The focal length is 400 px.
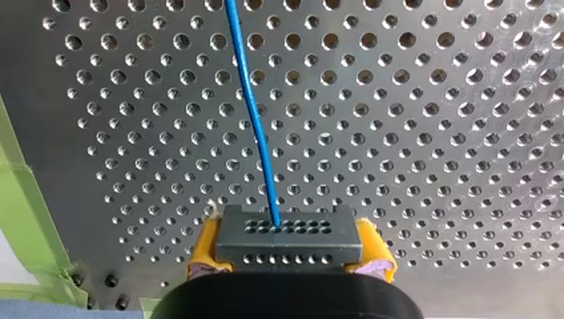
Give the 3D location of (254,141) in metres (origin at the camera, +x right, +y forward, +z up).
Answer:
(-0.018, 0.252, 0.018)

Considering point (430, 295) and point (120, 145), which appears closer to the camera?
point (120, 145)

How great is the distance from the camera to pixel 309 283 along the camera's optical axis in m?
0.083

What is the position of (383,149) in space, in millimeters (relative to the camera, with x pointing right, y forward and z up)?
(63, 251, 13)

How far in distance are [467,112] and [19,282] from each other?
0.383 meters

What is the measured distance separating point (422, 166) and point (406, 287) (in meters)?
0.118

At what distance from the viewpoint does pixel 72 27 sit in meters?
0.215

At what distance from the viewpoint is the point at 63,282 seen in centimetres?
33.9

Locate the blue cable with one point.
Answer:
(253, 113)

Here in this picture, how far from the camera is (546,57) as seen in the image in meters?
0.215

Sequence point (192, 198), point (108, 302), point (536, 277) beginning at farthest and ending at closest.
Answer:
point (108, 302) > point (536, 277) > point (192, 198)

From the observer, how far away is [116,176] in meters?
0.272

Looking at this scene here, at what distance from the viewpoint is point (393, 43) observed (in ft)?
0.699

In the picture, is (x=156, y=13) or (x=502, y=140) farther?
(x=502, y=140)

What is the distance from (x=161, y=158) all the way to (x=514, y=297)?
0.296 meters

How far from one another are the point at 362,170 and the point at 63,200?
21.1cm

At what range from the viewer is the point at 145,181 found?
10.75 inches

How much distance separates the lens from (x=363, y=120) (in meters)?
0.240

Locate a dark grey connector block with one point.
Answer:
(286, 233)
